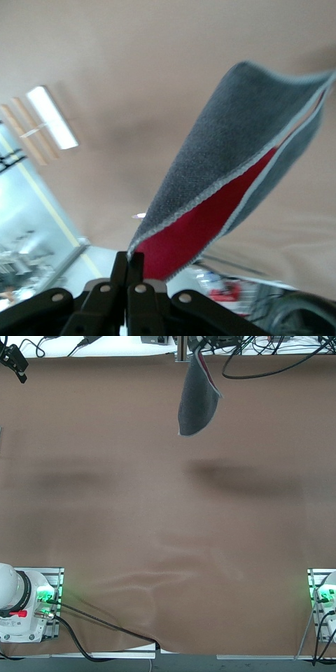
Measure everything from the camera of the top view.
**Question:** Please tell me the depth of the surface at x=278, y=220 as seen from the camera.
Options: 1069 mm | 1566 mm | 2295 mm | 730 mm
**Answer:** 730 mm

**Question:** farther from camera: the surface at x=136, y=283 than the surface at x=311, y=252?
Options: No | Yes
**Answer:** No

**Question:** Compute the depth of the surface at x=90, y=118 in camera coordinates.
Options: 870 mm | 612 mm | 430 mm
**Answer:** 870 mm

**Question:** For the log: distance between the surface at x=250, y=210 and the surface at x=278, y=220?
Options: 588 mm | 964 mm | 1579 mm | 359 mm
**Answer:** 588 mm

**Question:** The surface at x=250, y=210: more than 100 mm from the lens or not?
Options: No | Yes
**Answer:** Yes

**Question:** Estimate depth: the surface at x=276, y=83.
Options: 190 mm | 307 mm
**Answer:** 190 mm

